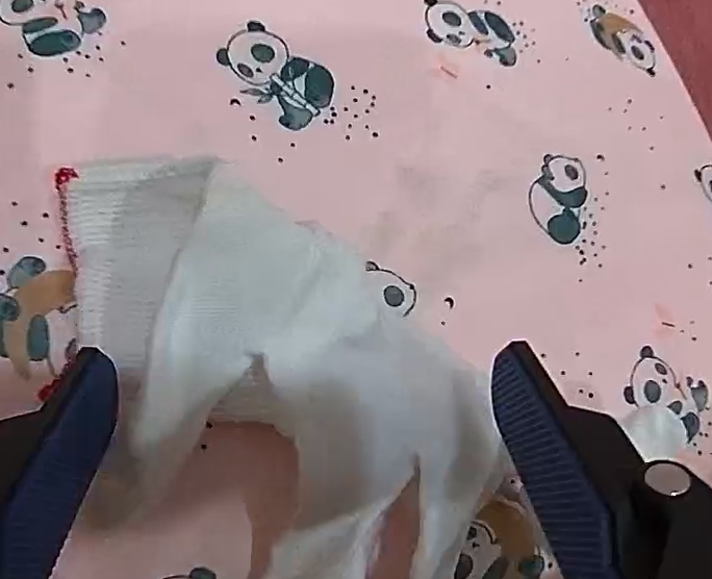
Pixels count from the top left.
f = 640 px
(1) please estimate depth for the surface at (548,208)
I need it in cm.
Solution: Approximately 18.7 cm
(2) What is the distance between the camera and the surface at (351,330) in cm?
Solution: Approximately 14.3 cm
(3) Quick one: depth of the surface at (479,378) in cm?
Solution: Approximately 16.0 cm
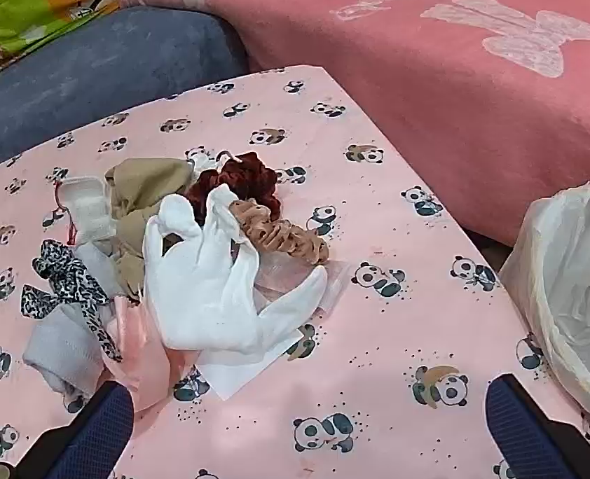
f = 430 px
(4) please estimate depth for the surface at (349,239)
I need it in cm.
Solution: Approximately 32.7 cm
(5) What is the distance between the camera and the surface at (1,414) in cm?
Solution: Approximately 25.2 cm
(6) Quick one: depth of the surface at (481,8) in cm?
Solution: Approximately 54.1 cm
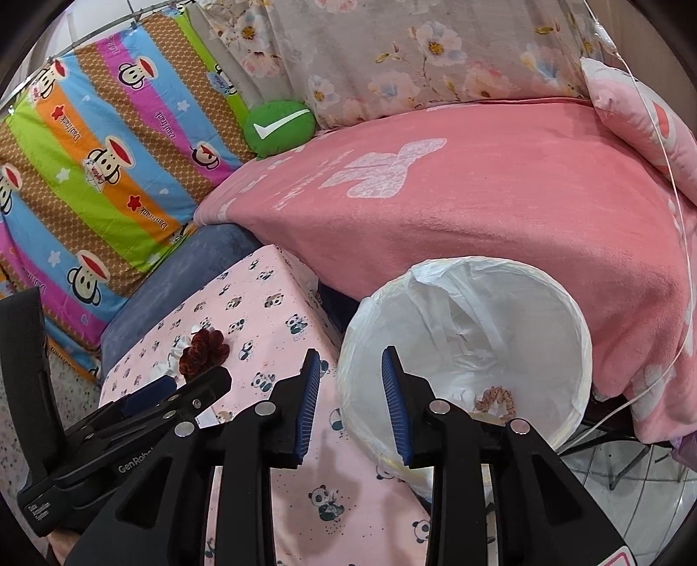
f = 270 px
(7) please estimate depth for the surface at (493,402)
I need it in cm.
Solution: Approximately 35.1 cm
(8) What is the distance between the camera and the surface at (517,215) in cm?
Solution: Approximately 27.4 cm
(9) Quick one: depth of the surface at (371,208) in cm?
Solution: Approximately 41.1 cm
